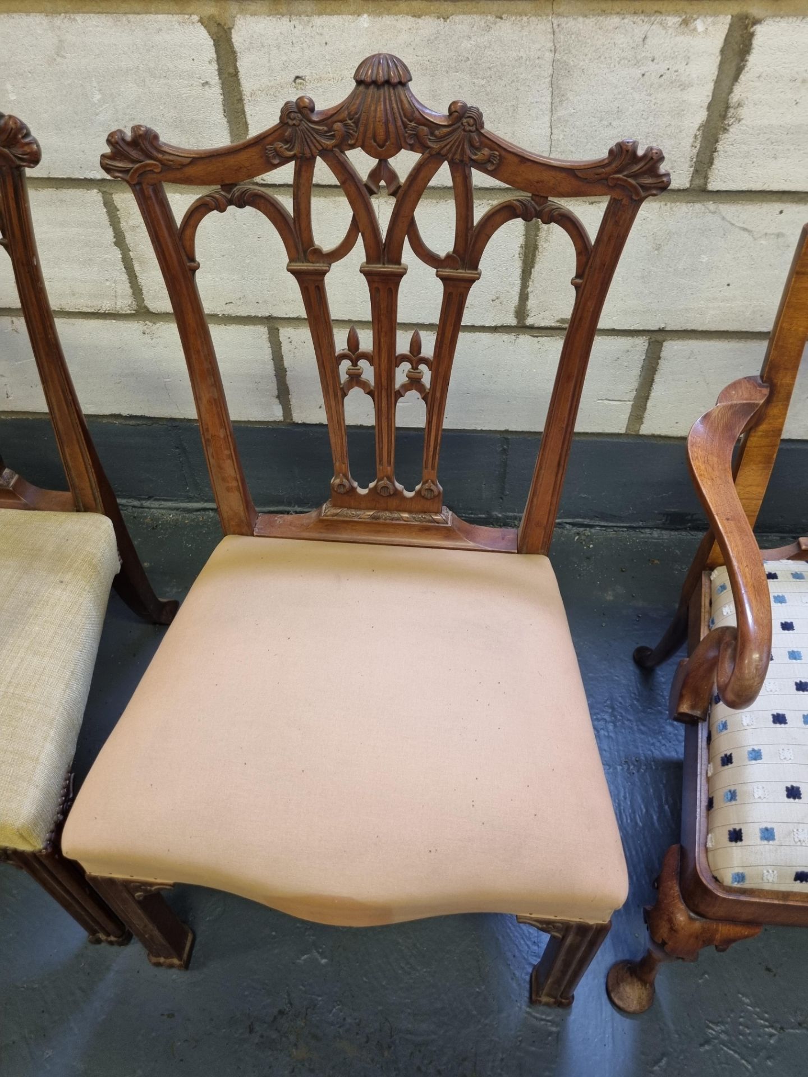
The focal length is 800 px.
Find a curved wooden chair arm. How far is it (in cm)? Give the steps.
Position in the image: (742, 562)
Opposite edges: (726, 701), (736, 381)
Size in the image = √((736 − 726)² + (701 − 381)²) = 320 px
Actual size ≈ 33.5 cm
Depth = focal length × actual size / size in the image = 800 × 33.5 / 320 = 83.8 cm
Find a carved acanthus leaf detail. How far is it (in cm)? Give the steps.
Position in the image: (629, 169)
Opposite edges: (577, 168), (667, 174)
Size in the image = √((667 − 577)² + (174 − 168)²) = 90 px
Actual size ≈ 8.8 cm
Depth = focal length × actual size / size in the image = 800 × 8.8 / 90 = 78.2 cm
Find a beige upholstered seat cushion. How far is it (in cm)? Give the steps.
Position in the image: (360, 743)
Opposite edges: (114, 735), (597, 752)
Size in the image = √((597 − 114)² + (752 − 735)²) = 483 px
Actual size ≈ 51.0 cm
Depth = focal length × actual size / size in the image = 800 × 51.0 / 483 = 84.5 cm
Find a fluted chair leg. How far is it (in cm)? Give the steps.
Position in the image: (148, 919)
Opposite edges: (105, 875), (188, 962)
Size in the image = √((188 − 105)² + (962 − 875)²) = 120 px
Actual size ≈ 15.2 cm
Depth = focal length × actual size / size in the image = 800 × 15.2 / 120 = 101.3 cm
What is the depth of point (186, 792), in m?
0.820
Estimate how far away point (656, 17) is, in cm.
103.6
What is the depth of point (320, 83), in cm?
111.1
